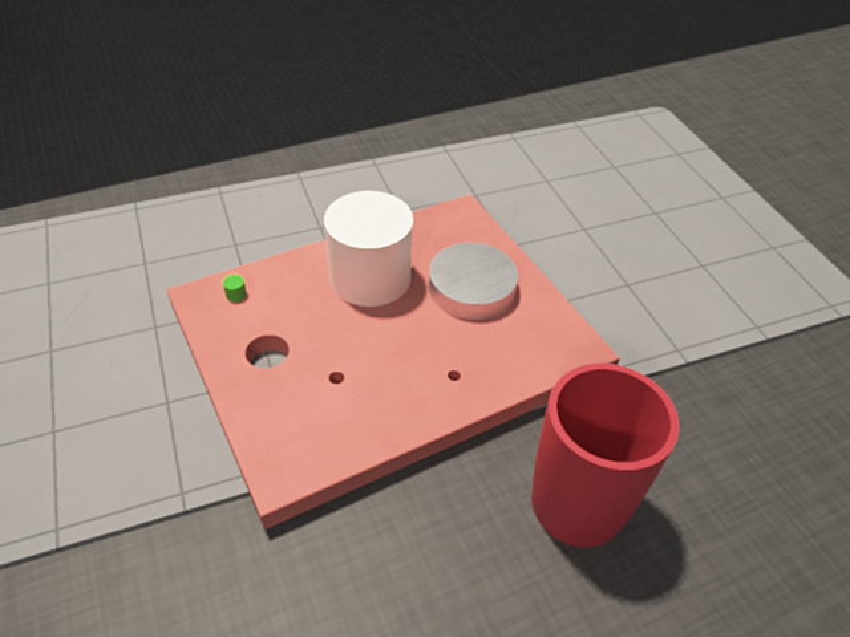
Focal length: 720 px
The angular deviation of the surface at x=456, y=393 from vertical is 90 degrees.
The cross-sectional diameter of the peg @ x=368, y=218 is 5 cm.
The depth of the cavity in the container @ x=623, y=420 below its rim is 6 cm.
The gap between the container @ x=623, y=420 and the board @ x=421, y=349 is 3 cm.
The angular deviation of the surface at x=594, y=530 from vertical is 4 degrees.
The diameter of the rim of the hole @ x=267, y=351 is 2 cm.
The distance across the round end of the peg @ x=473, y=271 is 5 cm.
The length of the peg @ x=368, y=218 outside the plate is 4 cm.
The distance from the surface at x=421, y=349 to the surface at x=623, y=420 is 11 cm.
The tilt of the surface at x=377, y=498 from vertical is 90 degrees.
